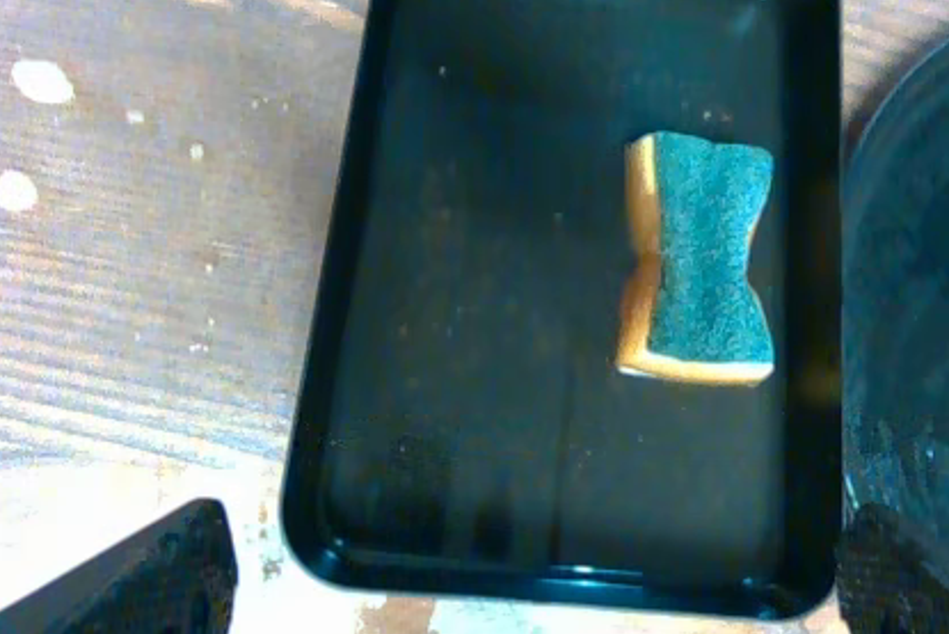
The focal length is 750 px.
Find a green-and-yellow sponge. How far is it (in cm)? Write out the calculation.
Position in the image: (698, 184)
Edge pixels: (693, 380), (706, 140)
Size in pixels = √((706 - 693)² + (380 - 140)²) = 240 px
Physical size ≈ 9.2 cm
Distance from the camera = focal length · physical size / size in pixels = 750 · 9.2 / 240 = 28.7 cm
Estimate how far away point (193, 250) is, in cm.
27.4
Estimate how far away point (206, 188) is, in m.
0.280
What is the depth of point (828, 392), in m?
0.273
